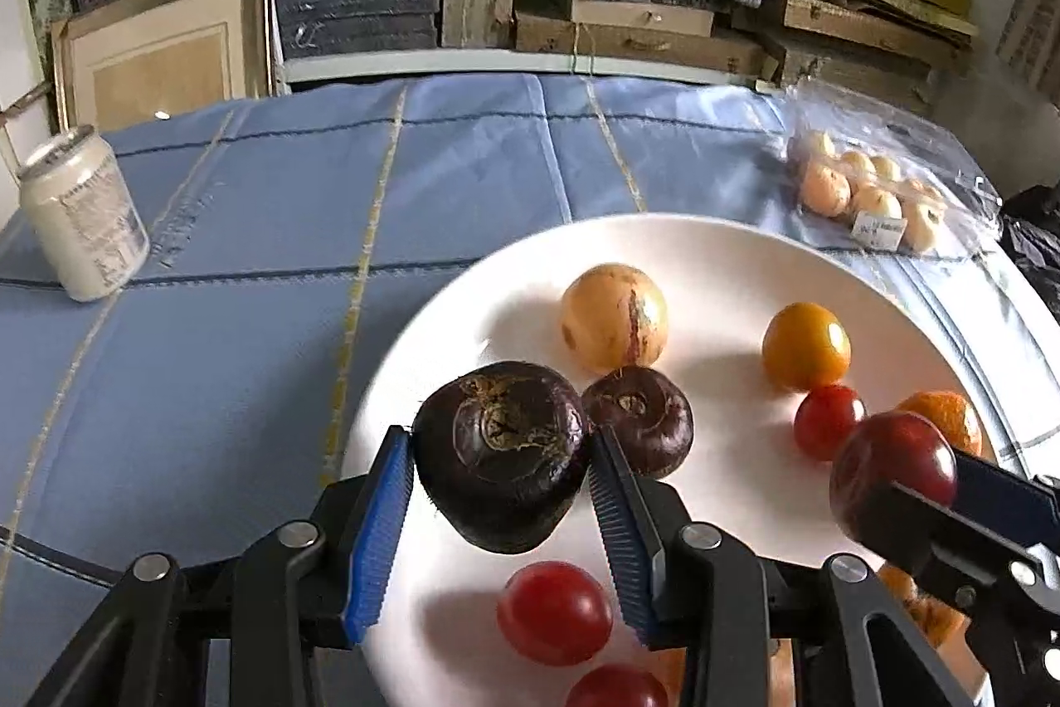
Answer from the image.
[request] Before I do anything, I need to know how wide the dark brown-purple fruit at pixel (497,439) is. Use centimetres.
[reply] 4.0 centimetres.
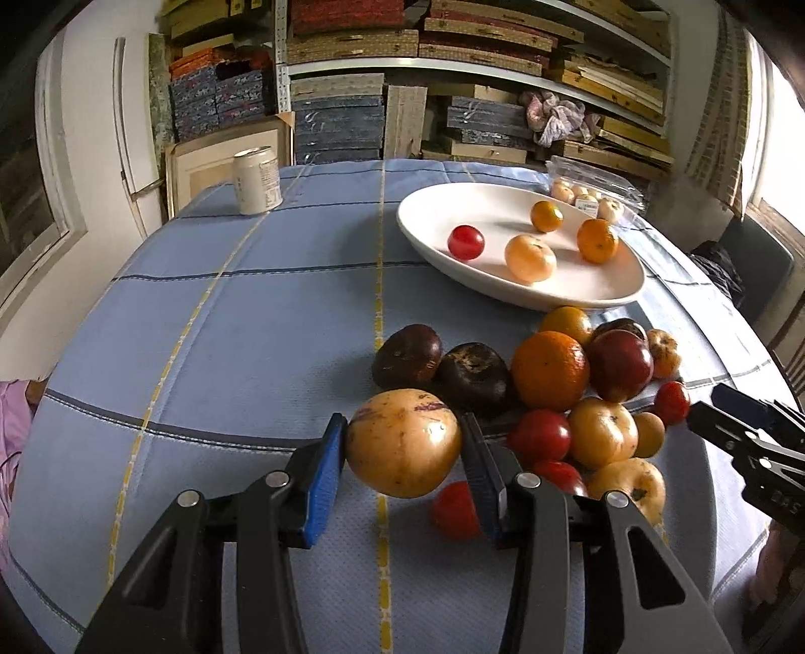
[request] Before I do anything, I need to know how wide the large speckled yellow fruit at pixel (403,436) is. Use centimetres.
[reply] 4.0 centimetres.
